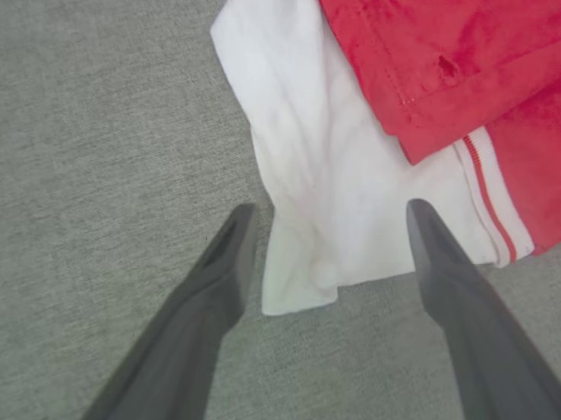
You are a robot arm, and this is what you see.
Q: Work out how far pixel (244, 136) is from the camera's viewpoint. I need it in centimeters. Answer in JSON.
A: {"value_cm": 15.3}
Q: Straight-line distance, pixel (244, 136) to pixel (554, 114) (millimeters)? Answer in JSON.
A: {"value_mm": 128}
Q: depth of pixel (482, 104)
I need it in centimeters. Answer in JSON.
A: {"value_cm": 13.0}
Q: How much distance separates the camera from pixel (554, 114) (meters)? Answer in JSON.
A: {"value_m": 0.133}
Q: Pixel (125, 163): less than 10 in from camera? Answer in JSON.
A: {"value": true}
